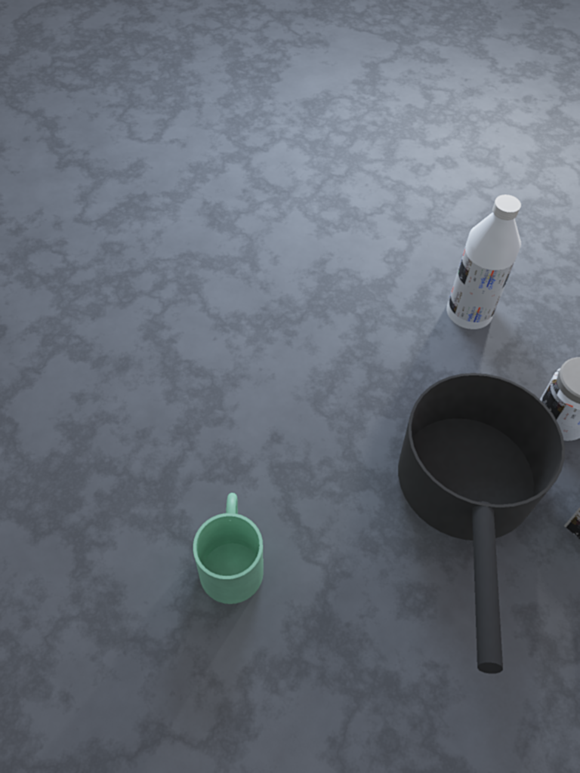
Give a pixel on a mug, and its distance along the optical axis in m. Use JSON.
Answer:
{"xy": [229, 555], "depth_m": 0.780}

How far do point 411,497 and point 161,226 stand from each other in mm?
573

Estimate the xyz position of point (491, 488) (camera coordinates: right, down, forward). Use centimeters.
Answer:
(23.9, 12.1, 83.5)

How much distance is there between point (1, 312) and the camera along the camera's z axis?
0.976 metres

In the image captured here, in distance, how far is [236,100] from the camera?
1271 mm

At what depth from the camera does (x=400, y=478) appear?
83.2cm

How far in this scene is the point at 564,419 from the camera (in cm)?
83.9

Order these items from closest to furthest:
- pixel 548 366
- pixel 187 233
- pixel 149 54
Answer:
pixel 548 366 → pixel 187 233 → pixel 149 54

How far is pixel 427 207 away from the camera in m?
1.119

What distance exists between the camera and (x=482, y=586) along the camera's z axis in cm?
65.8

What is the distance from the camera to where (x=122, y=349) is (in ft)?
3.098

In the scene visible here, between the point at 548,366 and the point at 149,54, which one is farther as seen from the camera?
the point at 149,54

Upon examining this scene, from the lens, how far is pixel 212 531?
2.443ft

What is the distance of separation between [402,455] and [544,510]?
0.181m

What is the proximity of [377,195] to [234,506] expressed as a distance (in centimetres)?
61.7

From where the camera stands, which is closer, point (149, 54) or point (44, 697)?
point (44, 697)

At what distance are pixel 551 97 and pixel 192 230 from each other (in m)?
0.732

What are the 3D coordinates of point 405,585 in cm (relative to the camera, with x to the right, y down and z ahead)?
(12.7, 21.8, 77.0)
